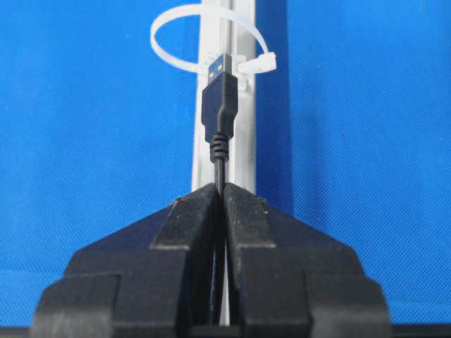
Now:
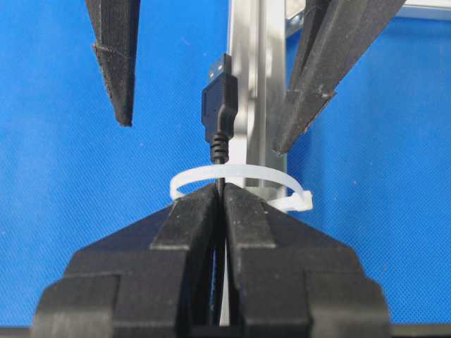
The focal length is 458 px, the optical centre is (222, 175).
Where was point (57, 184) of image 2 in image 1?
[53, 67]
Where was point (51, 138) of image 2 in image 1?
[46, 30]
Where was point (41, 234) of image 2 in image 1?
[40, 108]
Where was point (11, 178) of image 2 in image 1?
[11, 63]
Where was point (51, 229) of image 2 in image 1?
[48, 104]
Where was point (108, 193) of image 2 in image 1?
[99, 75]
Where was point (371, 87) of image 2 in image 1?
out of view
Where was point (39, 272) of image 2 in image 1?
[40, 138]
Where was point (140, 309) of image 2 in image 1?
on the gripper
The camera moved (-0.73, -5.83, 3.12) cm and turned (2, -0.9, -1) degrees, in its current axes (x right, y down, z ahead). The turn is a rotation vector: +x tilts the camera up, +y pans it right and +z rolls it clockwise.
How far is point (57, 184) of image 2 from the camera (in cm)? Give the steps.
In image 1: (53, 67)
Lens distortion: small
Corrected for the turn = (53, 67) rotated by (-2, 0.9, 1) degrees = (64, 81)
Shift in y = 81 - 184 = -103 px
Pixels from centre = 81 - 175 = -94 px
Depth = (focal length × move down - pixels from centre × move ahead) / shift = (458 × (-5.83) - (-94) × 3.12) / (-103) = (-2670.14 - (-293.28)) / (-103) = -2376.86 / (-103) = 23.1 cm
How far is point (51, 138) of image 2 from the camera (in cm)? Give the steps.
In image 1: (46, 30)
Lens distortion: small
Corrected for the turn = (46, 30) rotated by (-2, 0.9, 1) degrees = (58, 45)
Shift in y = 45 - 138 = -93 px
Pixels from centre = 45 - 175 = -130 px
Depth = (focal length × move down - pixels from centre × move ahead) / shift = (458 × (-5.83) - (-130) × 3.12) / (-93) = (-2670.14 - (-405.6)) / (-93) = -2264.54 / (-93) = 24.3 cm
